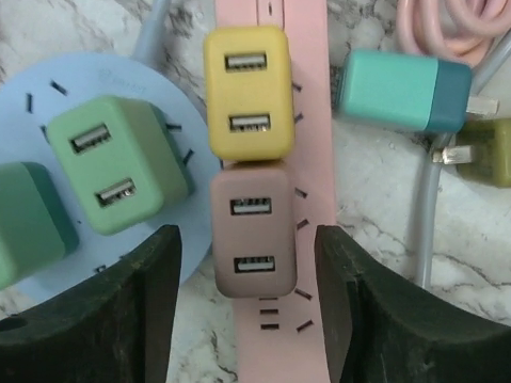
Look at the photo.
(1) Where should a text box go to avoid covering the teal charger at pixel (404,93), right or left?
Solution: left
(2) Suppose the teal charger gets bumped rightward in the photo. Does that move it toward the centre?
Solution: no
